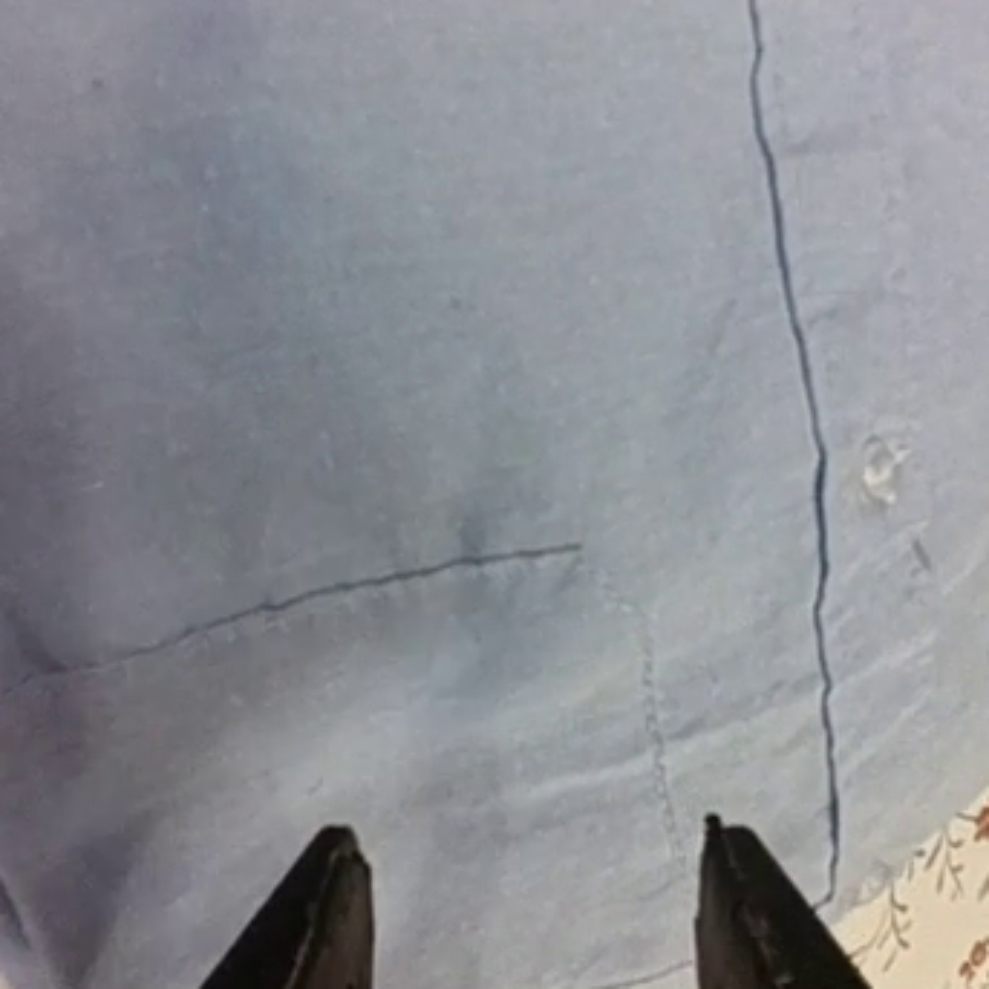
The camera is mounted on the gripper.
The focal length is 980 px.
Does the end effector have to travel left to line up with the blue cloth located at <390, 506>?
Yes.

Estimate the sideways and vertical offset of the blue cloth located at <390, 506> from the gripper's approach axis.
Left 18 millimeters, then up 20 millimeters.

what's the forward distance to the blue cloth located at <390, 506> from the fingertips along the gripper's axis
39 millimeters.

